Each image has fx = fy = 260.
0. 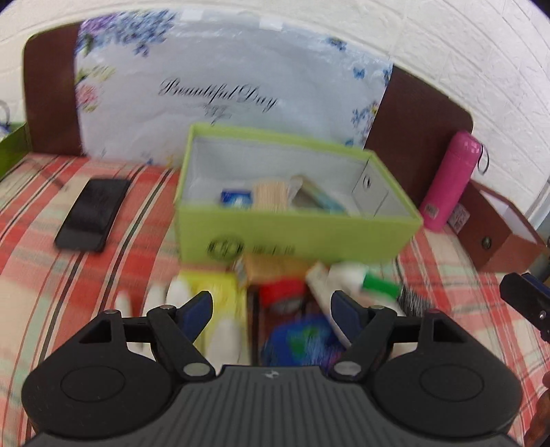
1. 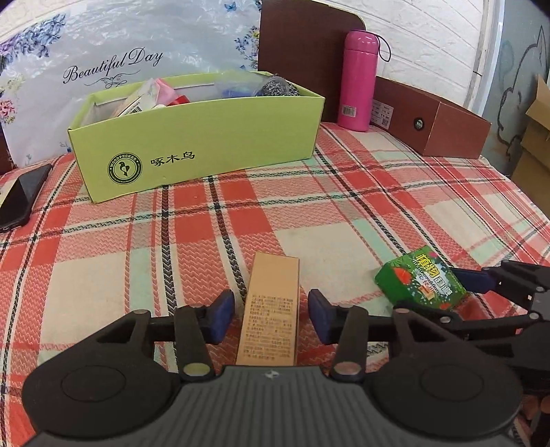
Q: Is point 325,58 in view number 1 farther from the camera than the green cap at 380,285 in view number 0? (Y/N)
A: Y
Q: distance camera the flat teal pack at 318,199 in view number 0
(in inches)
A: about 13.3in
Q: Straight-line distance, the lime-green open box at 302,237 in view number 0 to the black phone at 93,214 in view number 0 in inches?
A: about 10.2in
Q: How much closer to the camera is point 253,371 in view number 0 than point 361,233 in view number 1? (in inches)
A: 6.8in
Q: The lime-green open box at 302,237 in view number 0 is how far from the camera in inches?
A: about 9.9in
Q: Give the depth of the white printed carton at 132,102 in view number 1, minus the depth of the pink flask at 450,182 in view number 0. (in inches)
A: -6.4in
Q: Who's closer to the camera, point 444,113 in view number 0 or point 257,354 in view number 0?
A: point 257,354 in view number 0
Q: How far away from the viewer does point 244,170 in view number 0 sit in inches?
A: about 14.1in
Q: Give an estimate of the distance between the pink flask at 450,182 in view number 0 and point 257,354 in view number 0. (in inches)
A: about 16.3in
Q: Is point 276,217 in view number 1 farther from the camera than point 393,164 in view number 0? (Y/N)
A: N
